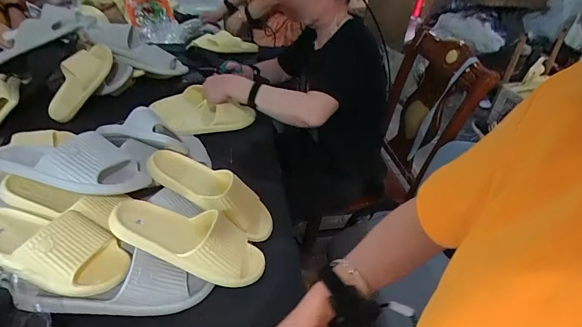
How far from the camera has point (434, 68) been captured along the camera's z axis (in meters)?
1.32

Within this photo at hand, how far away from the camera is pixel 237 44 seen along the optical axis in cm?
149.2

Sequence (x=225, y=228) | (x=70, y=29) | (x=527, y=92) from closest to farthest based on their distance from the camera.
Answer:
(x=225, y=228) → (x=70, y=29) → (x=527, y=92)

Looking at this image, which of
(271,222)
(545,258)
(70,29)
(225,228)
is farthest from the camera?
(70,29)

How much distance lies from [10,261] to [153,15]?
5.060ft

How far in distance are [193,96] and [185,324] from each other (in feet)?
2.46

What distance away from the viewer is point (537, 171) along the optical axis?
8.06 inches

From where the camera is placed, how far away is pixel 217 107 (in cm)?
100.8

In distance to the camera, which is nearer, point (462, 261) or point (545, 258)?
point (545, 258)

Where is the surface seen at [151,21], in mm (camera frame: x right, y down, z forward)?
(-682, -698, 1738)

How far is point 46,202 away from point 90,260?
166mm

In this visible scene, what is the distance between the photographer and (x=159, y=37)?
5.999ft

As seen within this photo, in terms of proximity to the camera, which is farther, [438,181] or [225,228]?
[225,228]

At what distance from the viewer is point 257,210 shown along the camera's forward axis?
72.0cm

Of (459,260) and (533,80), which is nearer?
(459,260)

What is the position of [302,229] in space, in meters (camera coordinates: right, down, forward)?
(0.043, 0.243, 1.310)

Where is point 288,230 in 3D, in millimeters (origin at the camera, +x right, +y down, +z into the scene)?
(-10, 242, 1282)

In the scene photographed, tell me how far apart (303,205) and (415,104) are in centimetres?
58.7

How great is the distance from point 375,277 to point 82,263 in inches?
16.54

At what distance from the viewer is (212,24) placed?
223.4cm

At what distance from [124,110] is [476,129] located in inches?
79.49

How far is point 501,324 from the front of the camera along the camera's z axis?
17.0cm

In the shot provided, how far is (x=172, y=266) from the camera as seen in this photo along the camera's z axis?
56.8cm
